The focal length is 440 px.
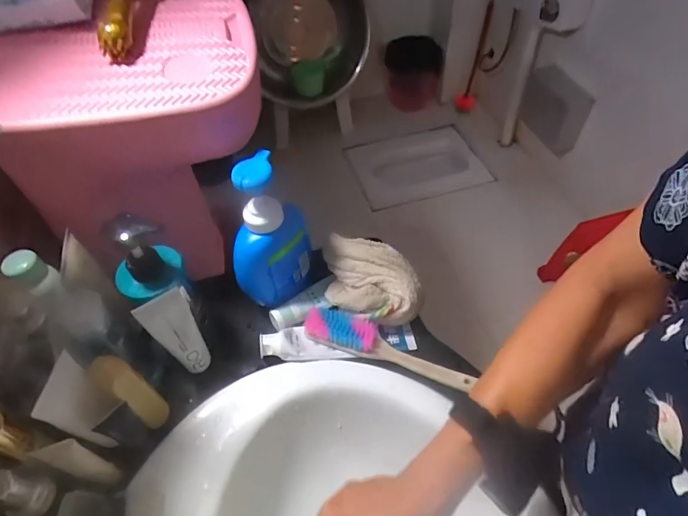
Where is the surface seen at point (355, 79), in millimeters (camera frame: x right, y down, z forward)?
(55, -830, 2068)

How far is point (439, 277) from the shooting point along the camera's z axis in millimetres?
2248

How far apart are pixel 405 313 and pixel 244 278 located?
20.6 centimetres

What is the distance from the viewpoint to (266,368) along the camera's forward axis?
1.823 feet

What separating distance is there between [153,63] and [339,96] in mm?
1711

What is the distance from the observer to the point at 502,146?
2.062 meters

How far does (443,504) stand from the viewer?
1.073 ft

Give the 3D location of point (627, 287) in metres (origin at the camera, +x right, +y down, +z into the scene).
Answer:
(0.200, 0.021, 0.314)

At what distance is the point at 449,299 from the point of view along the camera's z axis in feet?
7.610

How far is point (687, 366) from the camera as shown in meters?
0.220

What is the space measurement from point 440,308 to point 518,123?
3.175 feet

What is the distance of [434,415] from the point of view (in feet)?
1.747

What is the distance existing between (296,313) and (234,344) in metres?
0.104

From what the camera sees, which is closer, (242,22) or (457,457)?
(457,457)

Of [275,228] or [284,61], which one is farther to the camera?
[284,61]

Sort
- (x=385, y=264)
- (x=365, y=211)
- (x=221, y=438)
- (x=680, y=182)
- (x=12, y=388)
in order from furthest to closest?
1. (x=365, y=211)
2. (x=385, y=264)
3. (x=221, y=438)
4. (x=12, y=388)
5. (x=680, y=182)

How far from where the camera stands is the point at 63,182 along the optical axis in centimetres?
47.9

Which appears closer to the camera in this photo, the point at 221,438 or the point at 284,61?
the point at 221,438

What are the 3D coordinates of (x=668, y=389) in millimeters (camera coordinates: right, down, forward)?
(170, 69, 233)

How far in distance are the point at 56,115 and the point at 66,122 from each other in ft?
0.042

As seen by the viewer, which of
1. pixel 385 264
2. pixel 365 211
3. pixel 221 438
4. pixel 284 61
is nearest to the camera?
pixel 221 438

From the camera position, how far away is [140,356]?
0.540m

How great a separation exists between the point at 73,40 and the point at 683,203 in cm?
55.0
